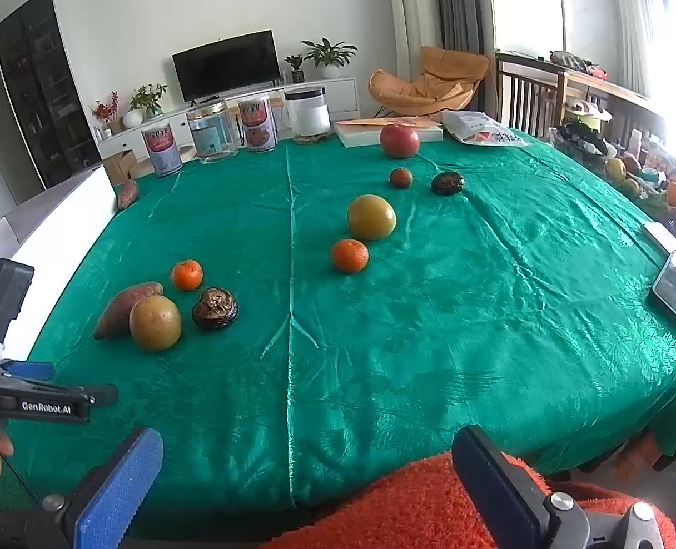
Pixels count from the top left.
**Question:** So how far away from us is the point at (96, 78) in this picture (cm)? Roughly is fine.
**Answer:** Approximately 219 centimeters.

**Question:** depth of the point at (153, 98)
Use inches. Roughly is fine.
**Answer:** About 96 inches from the camera.

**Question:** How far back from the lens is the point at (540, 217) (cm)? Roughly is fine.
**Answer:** Roughly 40 centimeters from the viewpoint.

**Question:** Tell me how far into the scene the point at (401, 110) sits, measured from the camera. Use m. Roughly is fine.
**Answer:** 1.89 meters, roughly.

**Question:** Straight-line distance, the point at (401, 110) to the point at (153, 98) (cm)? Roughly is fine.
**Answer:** It comes to 212 centimeters.

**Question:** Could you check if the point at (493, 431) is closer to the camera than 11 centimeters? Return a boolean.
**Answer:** False

